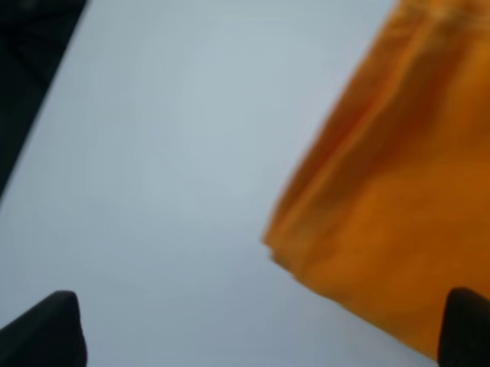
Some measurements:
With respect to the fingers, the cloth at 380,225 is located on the right.
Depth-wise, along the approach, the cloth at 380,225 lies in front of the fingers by 0.148 meters.
